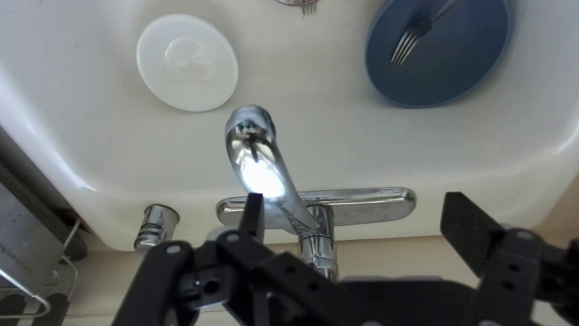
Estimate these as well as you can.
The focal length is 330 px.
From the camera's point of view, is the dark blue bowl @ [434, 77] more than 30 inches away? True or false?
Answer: false
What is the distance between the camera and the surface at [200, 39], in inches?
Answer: The surface at [200, 39] sits about 17.4 inches away.
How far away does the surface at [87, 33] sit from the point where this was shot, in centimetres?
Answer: 40.6 centimetres, roughly.
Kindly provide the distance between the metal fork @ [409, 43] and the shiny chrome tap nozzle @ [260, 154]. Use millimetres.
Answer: approx 348 millimetres
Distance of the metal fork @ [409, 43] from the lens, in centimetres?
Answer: Approximately 43.2 centimetres.
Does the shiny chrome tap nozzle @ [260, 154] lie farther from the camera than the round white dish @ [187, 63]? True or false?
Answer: false
